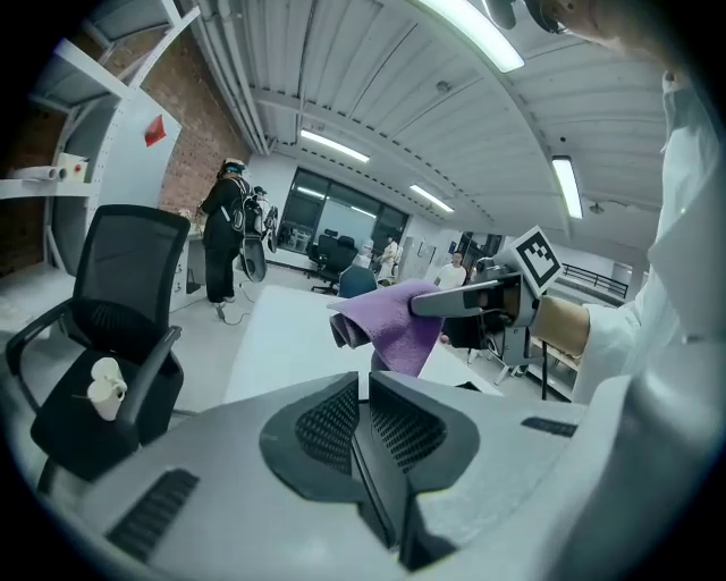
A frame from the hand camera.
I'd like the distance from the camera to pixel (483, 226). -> 13.6 feet.
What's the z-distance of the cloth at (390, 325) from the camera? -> 0.6 feet.
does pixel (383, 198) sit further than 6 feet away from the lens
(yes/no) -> Yes.
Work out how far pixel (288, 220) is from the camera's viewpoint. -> 13.5 feet.
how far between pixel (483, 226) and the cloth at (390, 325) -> 18.0 feet.
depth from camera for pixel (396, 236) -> 17.1 feet.
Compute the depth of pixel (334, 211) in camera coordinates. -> 14.6 feet.
